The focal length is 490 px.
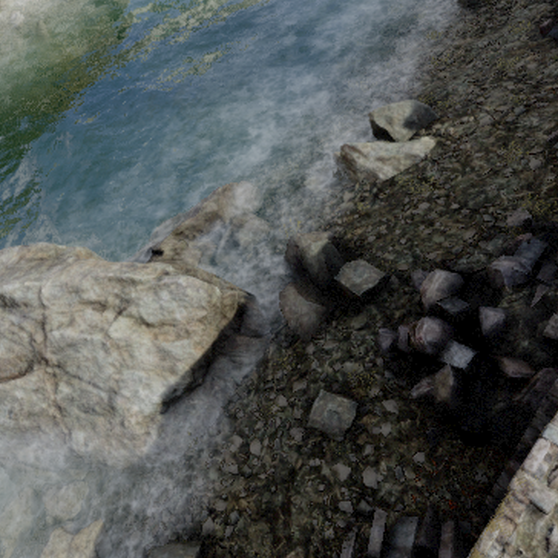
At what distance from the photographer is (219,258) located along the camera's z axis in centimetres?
1156

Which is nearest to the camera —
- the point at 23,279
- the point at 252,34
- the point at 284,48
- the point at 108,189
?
the point at 23,279

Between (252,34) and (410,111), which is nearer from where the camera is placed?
(410,111)

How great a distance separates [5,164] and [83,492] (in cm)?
1329

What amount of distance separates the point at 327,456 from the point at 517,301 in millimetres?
3511

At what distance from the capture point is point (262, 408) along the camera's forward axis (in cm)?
857

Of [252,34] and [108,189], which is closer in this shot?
[108,189]

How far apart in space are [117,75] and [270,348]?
50.4 ft

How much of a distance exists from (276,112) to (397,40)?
13.2 ft

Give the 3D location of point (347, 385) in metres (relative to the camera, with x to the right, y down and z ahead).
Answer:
(1.03, 1.68, 8.26)

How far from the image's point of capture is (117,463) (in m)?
9.16

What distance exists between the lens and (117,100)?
1837cm

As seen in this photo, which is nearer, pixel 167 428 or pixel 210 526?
pixel 210 526

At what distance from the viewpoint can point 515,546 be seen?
4276mm

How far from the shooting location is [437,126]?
1103cm

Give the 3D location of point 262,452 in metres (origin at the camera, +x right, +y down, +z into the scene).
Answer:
(-0.31, 2.77, 8.16)

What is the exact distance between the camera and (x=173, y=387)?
8899mm

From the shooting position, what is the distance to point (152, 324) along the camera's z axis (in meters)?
8.90

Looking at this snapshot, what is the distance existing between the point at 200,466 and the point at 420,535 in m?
3.64

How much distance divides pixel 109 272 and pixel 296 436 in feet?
14.2

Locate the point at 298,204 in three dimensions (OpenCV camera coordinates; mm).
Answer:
(398, -1797, 11712)

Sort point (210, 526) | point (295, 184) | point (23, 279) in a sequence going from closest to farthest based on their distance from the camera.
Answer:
point (210, 526) < point (23, 279) < point (295, 184)

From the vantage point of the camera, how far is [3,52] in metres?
21.0
